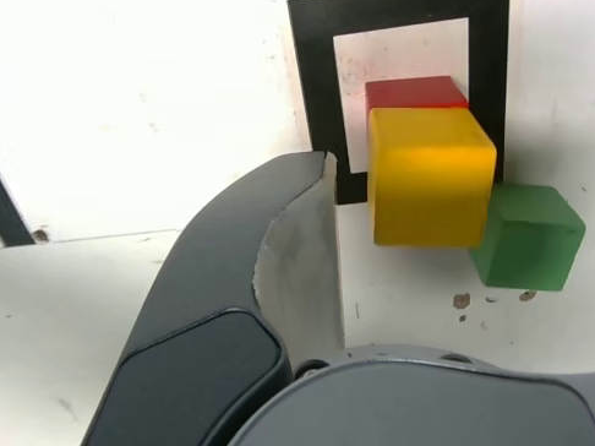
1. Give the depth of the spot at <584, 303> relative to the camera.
28.5 cm.
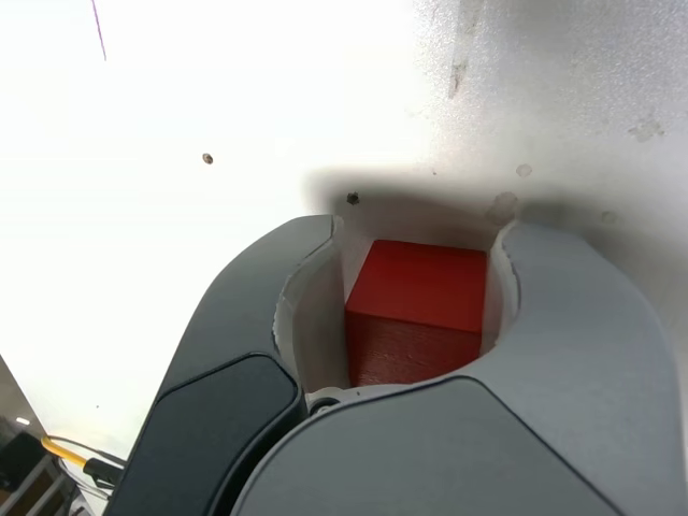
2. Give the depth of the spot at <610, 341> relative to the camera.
6.6 cm.
